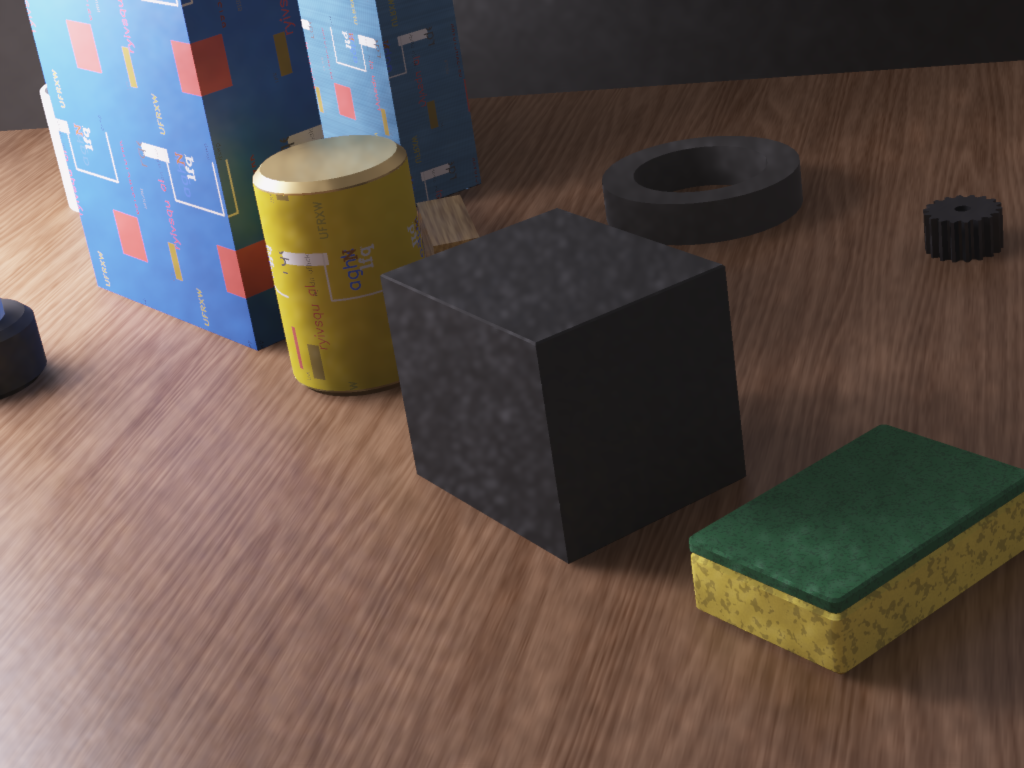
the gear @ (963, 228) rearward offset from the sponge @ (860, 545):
283 millimetres
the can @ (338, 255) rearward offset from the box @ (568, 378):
163 millimetres
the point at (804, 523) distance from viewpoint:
664 millimetres
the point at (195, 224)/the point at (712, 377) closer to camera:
the point at (712, 377)
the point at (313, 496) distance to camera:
805 millimetres
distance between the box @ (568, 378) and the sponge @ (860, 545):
126 millimetres
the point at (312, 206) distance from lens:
848 millimetres
